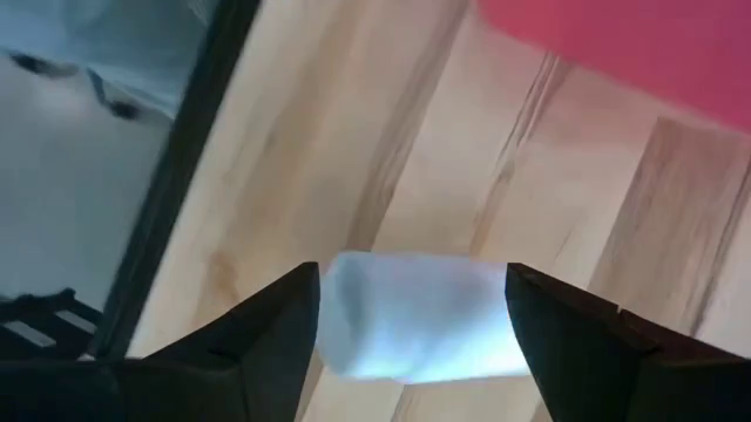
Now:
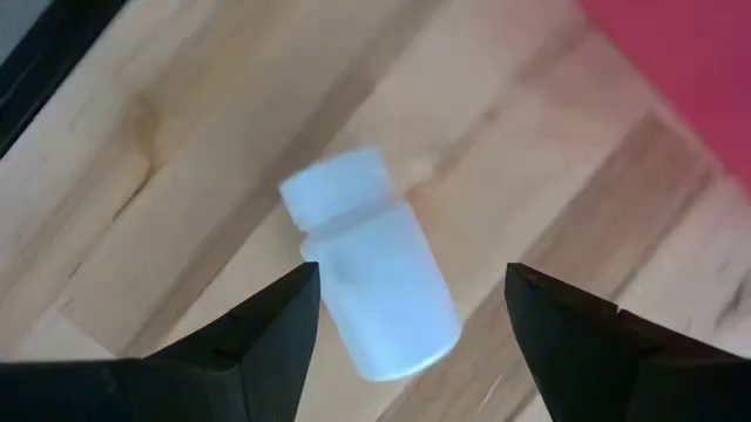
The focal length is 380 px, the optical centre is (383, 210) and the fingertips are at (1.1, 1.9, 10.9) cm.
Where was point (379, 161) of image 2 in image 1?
[422, 250]
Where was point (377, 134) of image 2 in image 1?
[411, 228]
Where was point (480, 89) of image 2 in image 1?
[487, 155]
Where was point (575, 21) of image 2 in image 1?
[555, 66]
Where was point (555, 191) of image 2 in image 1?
[595, 222]
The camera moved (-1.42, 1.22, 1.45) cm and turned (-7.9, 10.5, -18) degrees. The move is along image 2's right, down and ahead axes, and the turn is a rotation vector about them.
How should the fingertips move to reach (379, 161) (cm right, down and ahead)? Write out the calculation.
Same point in image 1: (422, 250)
Lens distortion: small
With the camera's turn undone = (422, 250) rotated by (7.9, -10.5, 18) degrees = (347, 197)
Parallax in y = 197 - 161 = 36 px
Pixels from centre = 197 - 210 = -13 px
Depth = (focal length * move down - pixels from centre * move ahead) / parallax = (380 * 1.22 - (-13) * 1.45) / 36 = (463.6 - (-18.85)) / 36 = 482.45 / 36 = 13.4 cm
Right of the camera = (x - centre x) * depth / focal length = (379 - 383) * 13.4 / 380 = -0.1 cm
Down from the camera = (y - centre y) * depth / focal length = (161 - 210) * 13.4 / 380 = -1.7 cm
From the fingertips = (right, down, depth) - fingertips = (-0.1, -1.7, 13.4) - (1.1, 1.9, 10.9) = (-1.2, -3.6, 2.5) cm
Between the fingers? no
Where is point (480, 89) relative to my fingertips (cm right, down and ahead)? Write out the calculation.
Same point in image 1: (487, 155)
Lens distortion: small
With the camera's turn undone = (487, 155) rotated by (7.9, -10.5, 18) degrees = (437, 128)
Parallax in x = 437 - 480 = -43 px
Pixels from centre = 437 - 383 = 54 px
Depth = (focal length * move right - pixels from centre * move ahead) / parallax = (380 * (-1.42) - 54 * 1.45) / (-43) = (-539.6 - 78.3) / (-43) = -617.9 / (-43) = 14.4 cm
Right of the camera = (x - centre x) * depth / focal length = (480 - 383) * 14.4 / 380 = 3.7 cm
Down from the camera = (y - centre y) * depth / focal length = (89 - 210) * 14.4 / 380 = -4.6 cm
From the fingertips = (right, down, depth) - fingertips = (3.7, -4.6, 14.4) - (1.1, 1.9, 10.9) = (2.6, -6.5, 3.5) cm
Between the fingers? no
